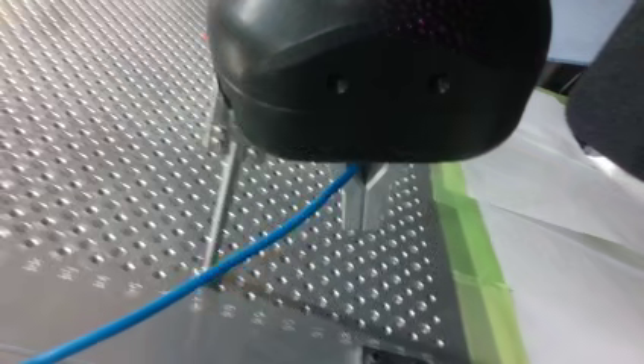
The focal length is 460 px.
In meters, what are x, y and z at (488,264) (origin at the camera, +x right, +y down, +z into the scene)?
(0.146, 0.062, 0.419)

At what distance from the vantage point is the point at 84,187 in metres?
0.338

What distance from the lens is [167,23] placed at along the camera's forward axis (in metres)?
0.575

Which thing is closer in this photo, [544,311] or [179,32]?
[544,311]

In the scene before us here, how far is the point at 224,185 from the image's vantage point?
262 millimetres

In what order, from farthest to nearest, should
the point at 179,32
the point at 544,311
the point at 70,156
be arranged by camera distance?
the point at 179,32, the point at 544,311, the point at 70,156

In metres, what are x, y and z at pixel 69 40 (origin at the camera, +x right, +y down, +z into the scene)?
(-0.265, -0.161, 0.476)

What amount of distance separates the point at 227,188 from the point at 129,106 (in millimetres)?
219

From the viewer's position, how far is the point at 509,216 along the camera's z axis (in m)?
0.497

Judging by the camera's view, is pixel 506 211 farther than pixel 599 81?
No

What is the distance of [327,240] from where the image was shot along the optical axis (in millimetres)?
378

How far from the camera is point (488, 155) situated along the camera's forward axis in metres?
0.600

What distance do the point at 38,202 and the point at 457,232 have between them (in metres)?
0.346

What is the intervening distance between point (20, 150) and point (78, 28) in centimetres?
21.8

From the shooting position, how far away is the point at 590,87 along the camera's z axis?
0.785 m

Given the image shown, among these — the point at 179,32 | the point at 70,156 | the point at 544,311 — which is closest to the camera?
the point at 70,156

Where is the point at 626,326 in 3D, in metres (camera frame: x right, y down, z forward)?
(0.272, 0.119, 0.419)

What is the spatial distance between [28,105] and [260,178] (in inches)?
7.88

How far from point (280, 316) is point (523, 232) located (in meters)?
0.293

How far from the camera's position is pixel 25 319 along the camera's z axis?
256mm

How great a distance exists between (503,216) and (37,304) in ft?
1.378

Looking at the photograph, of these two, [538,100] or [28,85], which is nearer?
[28,85]

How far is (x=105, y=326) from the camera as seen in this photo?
266mm
